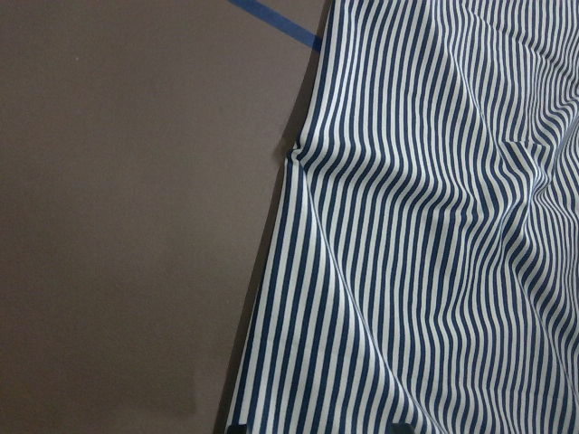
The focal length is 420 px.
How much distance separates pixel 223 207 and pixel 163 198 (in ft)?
0.090

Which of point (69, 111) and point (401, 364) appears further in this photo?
point (401, 364)

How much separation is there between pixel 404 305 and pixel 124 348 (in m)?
0.137

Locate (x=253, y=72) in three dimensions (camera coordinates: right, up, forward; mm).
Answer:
(-19, 76, 217)

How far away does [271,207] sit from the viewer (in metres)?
0.205

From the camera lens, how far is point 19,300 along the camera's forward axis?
156 millimetres

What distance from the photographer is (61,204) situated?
0.554 feet

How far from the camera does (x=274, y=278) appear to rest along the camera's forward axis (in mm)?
195

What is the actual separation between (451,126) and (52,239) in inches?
8.91

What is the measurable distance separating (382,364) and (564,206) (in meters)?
0.187

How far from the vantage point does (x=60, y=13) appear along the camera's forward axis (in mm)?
184

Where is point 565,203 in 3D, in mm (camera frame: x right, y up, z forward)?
(190, 11, 290)

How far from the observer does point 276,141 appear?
0.214 metres

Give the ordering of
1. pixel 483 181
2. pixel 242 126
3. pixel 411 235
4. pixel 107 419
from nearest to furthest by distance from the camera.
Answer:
1. pixel 107 419
2. pixel 242 126
3. pixel 411 235
4. pixel 483 181

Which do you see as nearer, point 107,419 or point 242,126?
point 107,419

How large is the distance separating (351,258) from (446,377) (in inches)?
3.16

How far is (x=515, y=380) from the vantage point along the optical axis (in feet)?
0.786

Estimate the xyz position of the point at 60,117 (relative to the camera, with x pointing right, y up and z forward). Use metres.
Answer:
(-0.096, 0.042, 0.175)

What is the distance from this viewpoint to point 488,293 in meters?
0.248

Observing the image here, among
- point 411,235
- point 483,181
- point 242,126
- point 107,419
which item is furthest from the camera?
point 483,181

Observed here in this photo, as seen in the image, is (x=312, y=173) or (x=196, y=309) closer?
(x=196, y=309)

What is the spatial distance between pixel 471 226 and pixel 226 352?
0.155 meters

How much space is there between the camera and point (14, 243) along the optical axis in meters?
0.159
